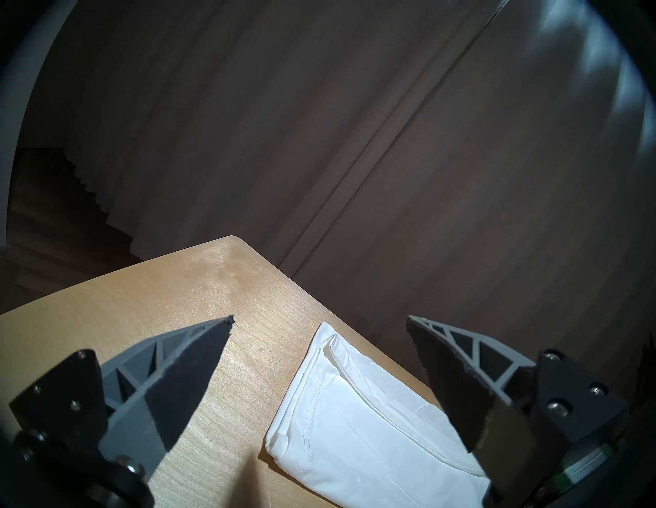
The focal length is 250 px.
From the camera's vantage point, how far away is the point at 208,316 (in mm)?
279

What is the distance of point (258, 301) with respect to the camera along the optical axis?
0.359m

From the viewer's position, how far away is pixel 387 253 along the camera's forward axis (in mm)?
943

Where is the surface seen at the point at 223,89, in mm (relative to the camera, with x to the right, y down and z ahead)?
(-417, -677, 948)

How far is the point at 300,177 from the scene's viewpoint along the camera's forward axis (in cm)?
95.9

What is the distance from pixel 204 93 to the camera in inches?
38.15

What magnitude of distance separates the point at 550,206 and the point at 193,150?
1.439 metres

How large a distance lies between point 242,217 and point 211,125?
16.20 inches

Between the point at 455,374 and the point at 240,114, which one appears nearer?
the point at 455,374

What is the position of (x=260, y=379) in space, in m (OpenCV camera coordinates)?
(-0.068, 0.135, 0.256)

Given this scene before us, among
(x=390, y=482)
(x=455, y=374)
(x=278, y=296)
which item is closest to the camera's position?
(x=455, y=374)

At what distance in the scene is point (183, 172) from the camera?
1.062 m

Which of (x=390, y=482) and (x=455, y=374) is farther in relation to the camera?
(x=390, y=482)

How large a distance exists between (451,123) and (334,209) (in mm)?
515

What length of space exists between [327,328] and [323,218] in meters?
0.632

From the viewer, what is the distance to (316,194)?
96.0 cm

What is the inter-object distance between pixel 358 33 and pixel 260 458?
3.841 feet

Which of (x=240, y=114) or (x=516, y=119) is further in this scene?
(x=240, y=114)

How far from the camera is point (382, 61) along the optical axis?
2.654 ft

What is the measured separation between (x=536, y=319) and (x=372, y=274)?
675 millimetres

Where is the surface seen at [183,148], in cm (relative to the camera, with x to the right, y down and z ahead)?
(-62.7, -46.3, 104.0)

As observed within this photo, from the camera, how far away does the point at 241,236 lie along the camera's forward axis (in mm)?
1068

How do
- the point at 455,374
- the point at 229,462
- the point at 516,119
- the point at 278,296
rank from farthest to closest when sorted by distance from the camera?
the point at 516,119, the point at 278,296, the point at 229,462, the point at 455,374
